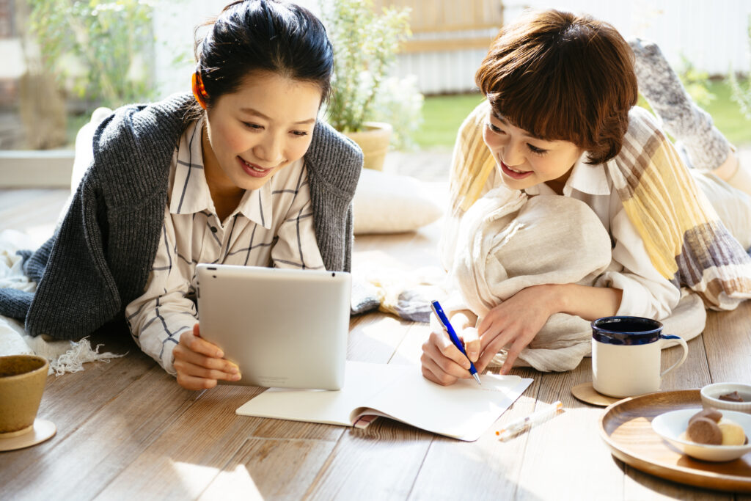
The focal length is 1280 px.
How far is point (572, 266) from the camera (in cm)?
208.9
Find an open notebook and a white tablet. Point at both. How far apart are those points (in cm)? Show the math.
Open notebook: at (397, 400), depth ≈ 191.2 cm
White tablet: at (277, 323), depth ≈ 187.5 cm
Gap in the image plane ≈ 21.1 cm
Depth gap = 191.2 − 187.5 = 3.7 cm
Total distance = √(gap in the image plane² + depth gap²) = √(21.1² + 3.7²) = 21.4 cm
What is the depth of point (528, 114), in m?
1.96
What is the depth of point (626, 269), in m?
2.18
